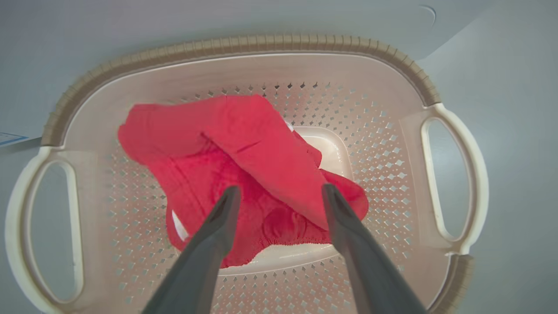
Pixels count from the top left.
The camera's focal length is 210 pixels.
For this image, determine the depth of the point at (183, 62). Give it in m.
Somewhere near 0.172 m.
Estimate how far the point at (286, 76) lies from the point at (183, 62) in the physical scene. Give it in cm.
8.9 cm
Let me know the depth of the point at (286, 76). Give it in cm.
It's roughly 19.5 cm from the lens.
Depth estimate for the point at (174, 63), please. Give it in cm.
17.4 cm.
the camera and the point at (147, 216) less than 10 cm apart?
No
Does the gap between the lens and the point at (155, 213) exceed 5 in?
Yes
